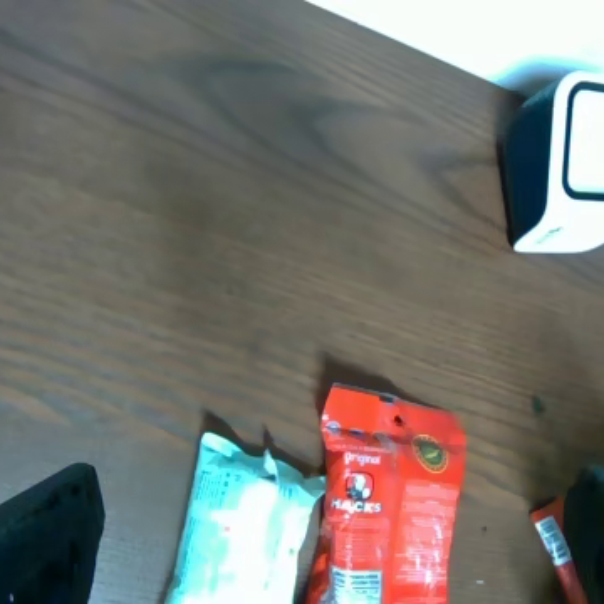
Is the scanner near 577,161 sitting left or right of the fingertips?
right
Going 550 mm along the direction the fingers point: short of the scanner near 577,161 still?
No
